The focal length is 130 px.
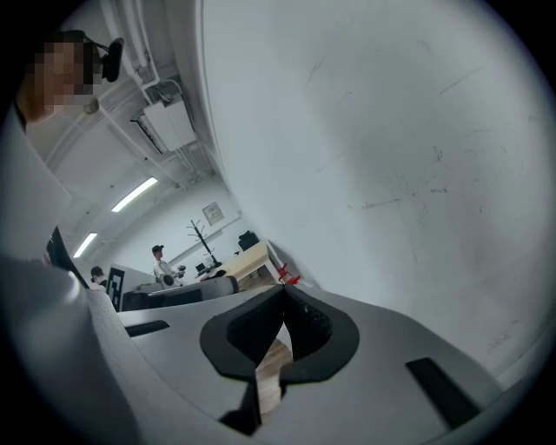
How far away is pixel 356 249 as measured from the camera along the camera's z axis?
370 mm

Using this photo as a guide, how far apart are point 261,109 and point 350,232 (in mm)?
516

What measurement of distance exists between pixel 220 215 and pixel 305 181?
140.39 inches

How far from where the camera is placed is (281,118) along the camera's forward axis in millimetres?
341

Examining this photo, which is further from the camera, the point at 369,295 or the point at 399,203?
the point at 369,295

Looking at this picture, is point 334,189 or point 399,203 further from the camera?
point 334,189

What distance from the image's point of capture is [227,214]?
351.5 cm

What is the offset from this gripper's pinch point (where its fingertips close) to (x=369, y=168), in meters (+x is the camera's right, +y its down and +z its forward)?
(0.173, -0.153, 0.110)

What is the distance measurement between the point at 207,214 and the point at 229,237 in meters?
0.94

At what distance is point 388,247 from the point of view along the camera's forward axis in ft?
0.85

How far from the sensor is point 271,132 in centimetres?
42.2

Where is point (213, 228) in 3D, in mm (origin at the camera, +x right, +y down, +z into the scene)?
(-1945, 214, 3396)

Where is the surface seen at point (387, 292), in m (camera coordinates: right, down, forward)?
(0.327, 0.227, 0.319)

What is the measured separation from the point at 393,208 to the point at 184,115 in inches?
99.98

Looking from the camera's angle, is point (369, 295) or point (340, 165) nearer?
point (340, 165)

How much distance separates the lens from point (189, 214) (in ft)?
10.82

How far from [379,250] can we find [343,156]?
251mm

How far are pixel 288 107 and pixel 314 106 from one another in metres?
0.09

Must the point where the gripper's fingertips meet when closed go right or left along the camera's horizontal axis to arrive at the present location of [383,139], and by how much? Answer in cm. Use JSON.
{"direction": "right", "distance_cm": 17.1}

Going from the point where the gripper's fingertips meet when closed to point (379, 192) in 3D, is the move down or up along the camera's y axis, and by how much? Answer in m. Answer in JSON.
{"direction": "up", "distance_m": 0.108}

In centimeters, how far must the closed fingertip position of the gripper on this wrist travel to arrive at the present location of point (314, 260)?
65.7

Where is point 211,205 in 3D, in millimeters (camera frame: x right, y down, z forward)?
(-2045, -426, 3464)

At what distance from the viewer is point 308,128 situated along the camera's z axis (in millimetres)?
285

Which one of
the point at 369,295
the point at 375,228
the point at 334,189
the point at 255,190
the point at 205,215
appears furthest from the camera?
the point at 205,215

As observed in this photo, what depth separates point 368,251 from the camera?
0.33 meters

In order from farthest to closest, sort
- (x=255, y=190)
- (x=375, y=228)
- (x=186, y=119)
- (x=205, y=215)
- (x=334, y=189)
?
(x=205, y=215) → (x=186, y=119) → (x=255, y=190) → (x=334, y=189) → (x=375, y=228)

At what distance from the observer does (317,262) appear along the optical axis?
0.69 metres
